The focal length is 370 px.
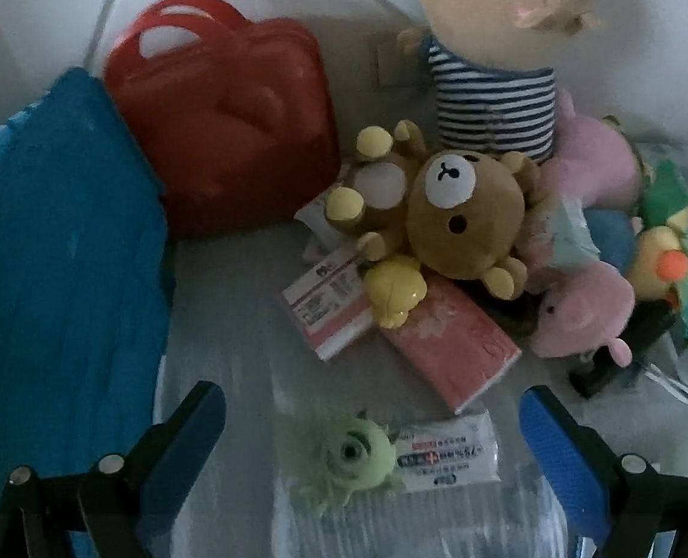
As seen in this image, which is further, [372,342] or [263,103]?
[372,342]

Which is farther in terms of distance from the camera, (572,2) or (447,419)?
(447,419)

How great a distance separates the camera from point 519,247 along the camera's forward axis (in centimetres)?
31.2

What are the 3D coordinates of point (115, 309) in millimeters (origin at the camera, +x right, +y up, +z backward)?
(-184, -24, -257)

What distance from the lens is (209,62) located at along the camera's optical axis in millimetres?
277

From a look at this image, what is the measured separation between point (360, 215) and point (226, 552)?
348 millimetres

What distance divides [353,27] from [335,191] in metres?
0.232

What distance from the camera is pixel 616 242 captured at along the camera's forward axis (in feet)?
0.986

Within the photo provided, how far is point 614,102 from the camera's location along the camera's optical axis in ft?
1.474

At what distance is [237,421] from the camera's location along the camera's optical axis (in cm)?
34.5

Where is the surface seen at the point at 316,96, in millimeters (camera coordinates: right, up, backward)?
(-28, 176, -327)

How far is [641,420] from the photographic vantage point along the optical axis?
29.0 centimetres

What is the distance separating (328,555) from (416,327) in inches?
9.51

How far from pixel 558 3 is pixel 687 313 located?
373 millimetres

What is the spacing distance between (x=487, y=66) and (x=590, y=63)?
29.4 centimetres

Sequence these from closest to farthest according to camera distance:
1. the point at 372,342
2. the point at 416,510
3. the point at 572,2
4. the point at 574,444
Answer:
the point at 574,444 → the point at 572,2 → the point at 416,510 → the point at 372,342

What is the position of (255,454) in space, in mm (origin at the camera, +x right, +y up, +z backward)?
(-89, -171, -327)

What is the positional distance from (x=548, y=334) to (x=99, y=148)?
1.403 feet

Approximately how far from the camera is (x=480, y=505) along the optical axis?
285 mm

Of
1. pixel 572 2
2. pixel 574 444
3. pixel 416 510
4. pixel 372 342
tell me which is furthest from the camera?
pixel 372 342

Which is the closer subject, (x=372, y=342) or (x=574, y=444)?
(x=574, y=444)

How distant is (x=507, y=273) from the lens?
29.2 cm

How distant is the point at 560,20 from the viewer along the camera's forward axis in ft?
0.651
